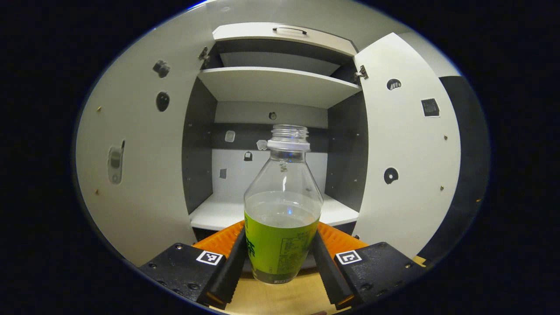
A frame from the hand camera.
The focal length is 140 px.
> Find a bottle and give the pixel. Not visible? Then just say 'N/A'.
(282, 205)
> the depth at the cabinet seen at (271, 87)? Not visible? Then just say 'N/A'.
39.9 cm
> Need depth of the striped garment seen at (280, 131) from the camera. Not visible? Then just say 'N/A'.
N/A
